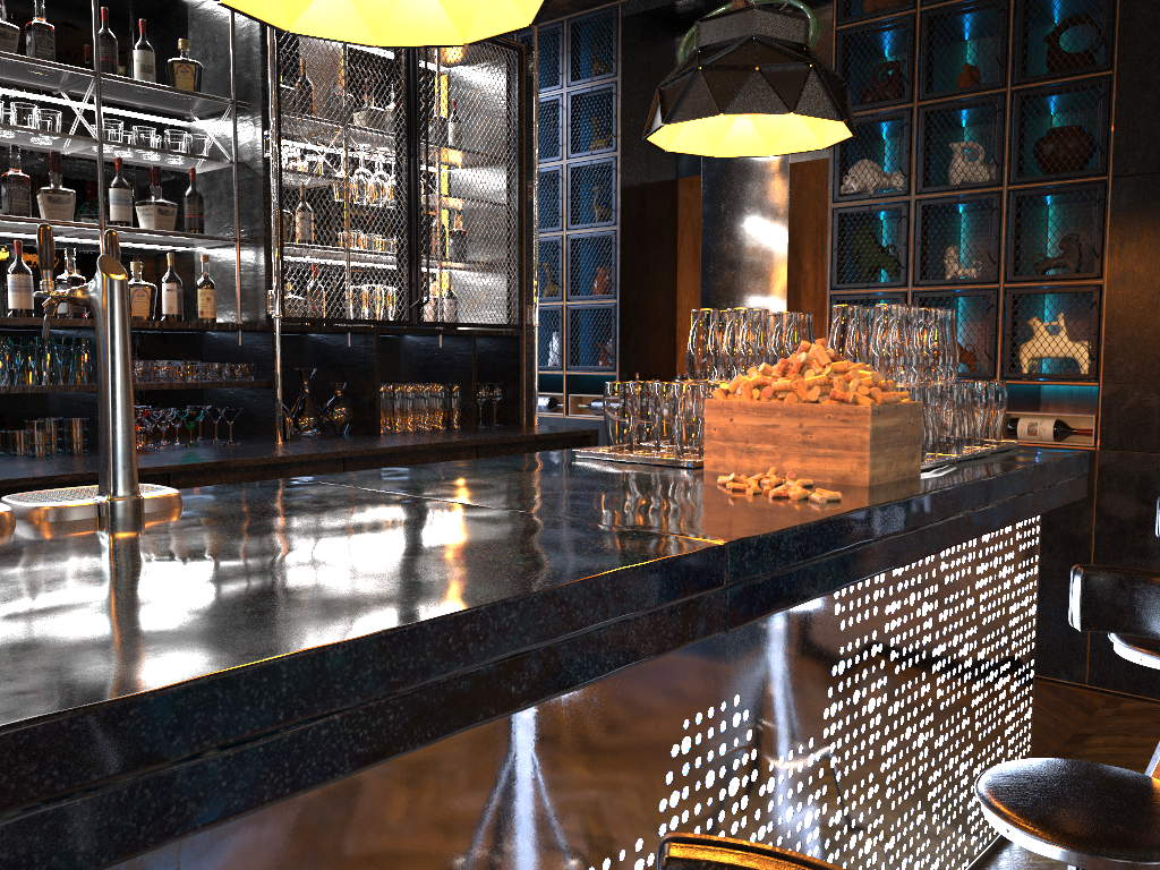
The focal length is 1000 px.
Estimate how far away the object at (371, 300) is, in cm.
490.2
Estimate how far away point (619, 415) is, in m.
2.77
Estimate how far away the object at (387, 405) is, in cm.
508.1
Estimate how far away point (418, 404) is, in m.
5.18
